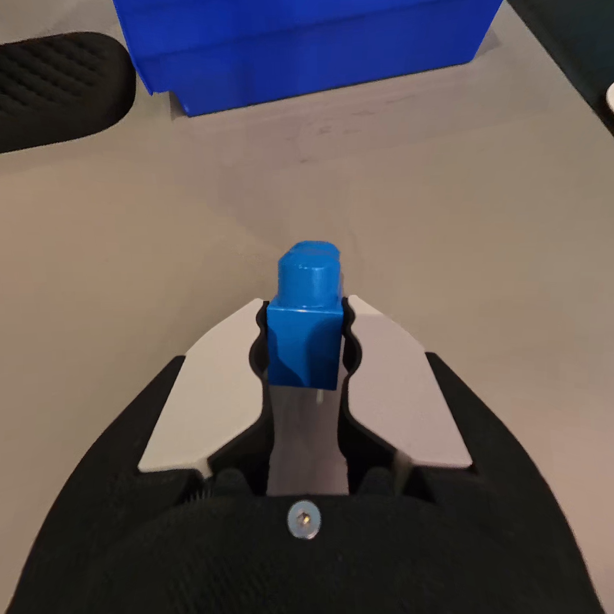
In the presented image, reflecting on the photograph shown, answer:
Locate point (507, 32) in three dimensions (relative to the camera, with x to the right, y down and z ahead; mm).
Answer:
(193, -264, 288)

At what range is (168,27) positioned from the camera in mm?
202

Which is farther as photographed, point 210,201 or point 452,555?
point 210,201

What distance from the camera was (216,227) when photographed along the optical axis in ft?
0.726

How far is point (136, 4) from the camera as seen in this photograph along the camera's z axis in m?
0.187

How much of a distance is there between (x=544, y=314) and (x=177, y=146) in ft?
1.006

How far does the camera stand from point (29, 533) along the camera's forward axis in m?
0.152

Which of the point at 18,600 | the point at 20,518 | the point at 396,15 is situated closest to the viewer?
the point at 18,600

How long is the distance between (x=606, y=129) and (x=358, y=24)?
0.699ft

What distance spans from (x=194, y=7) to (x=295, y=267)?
0.205 m

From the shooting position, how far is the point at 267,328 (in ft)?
0.392

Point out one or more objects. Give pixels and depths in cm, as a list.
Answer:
- blue block (303, 346): 12.0 cm
- grey table (449, 215): 21.4 cm

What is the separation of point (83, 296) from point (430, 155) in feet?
0.926

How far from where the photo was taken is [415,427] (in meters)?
0.069

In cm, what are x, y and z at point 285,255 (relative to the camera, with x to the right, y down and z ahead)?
(-0.9, -2.1, 12.2)

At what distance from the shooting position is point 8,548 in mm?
150

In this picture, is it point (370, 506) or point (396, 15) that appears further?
point (396, 15)

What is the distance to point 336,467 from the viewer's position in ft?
0.515
